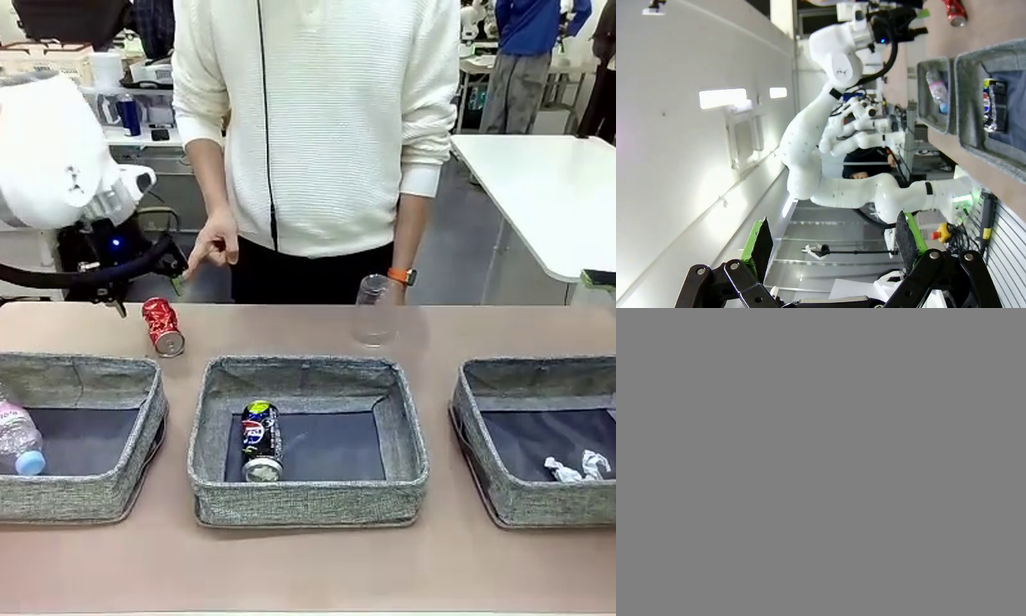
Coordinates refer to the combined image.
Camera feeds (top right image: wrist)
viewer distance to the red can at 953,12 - 0.5 m
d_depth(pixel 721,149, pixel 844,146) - 0.6 m
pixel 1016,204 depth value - 0.3 m
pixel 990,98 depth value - 0.4 m
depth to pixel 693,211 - 2.0 m
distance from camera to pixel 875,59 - 5.2 m
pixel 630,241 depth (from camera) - 1.2 m
